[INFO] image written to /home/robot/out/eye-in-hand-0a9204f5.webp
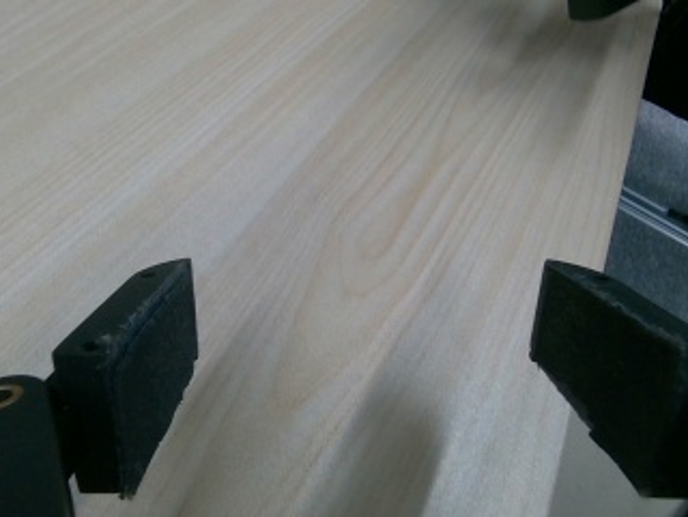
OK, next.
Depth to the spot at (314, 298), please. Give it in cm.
13.1
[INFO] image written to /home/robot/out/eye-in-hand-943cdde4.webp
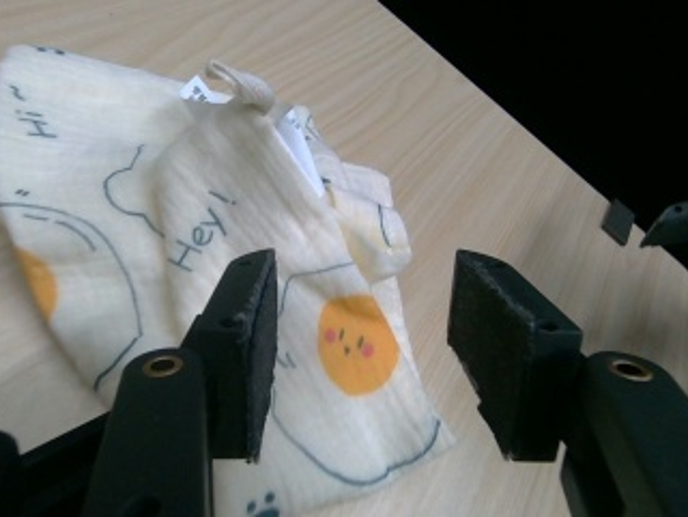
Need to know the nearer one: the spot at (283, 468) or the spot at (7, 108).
spot at (283, 468)
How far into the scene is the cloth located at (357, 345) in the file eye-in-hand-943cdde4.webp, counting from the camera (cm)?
16.8
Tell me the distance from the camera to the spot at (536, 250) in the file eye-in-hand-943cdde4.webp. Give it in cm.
30.3
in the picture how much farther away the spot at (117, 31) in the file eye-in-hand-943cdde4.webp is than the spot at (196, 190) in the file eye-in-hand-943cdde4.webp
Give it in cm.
7.9
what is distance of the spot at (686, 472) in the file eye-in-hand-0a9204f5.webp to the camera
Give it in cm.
6.8
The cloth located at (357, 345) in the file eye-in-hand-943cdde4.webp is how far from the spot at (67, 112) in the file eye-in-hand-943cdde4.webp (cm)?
14.7
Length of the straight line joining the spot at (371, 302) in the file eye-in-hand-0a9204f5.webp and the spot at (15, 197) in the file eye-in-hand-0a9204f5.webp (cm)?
10.4
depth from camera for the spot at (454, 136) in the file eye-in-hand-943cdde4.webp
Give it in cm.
33.2
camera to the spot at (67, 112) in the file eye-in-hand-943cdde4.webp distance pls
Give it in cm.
18.0
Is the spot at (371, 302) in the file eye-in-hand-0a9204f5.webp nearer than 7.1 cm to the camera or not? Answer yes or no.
no
